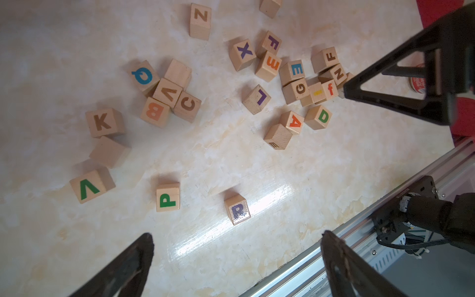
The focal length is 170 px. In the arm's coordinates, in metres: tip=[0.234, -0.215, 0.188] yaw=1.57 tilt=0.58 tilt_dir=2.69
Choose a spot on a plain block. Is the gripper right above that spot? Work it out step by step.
Plain block: pixel (109, 153)
Spot straight below the gripper: (204, 184)
Offset right in the image ≈ -0.118 m
Offset up in the image ≈ 0.047 m
Image right, in the arm's axes = (cos(yaw), sin(yaw)) = (cos(1.57), sin(1.57)) = (0.001, 1.000)
Image up, in the arm's axes = (-sin(yaw), cos(yaw)) = (-1.000, 0.001)
Move = offset right × image right + offset up × image up = -0.118 × (0.001, 1.000) + 0.047 × (-1.000, 0.001) = (-0.047, -0.118) m
Goal = tip + move = (0.234, -0.215) + (-0.047, -0.118) = (0.187, -0.333) m
Length of the move = √((-0.047)² + (-0.118)²) = 0.127 m
Lined up (within 0.02 m)? 0.127 ≥ 0.02, so no
